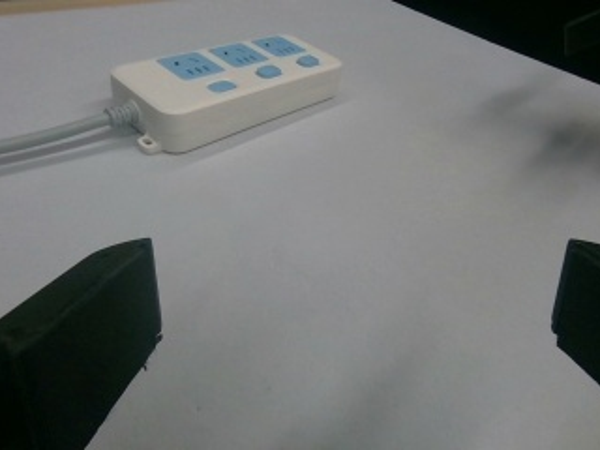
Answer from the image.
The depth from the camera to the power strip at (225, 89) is 26.5 centimeters.
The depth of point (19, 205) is 20.9 centimeters.
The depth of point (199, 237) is 21.2 centimeters.
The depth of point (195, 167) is 25.1 centimeters.
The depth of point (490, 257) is 23.6 centimeters.
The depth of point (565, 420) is 16.9 centimeters.
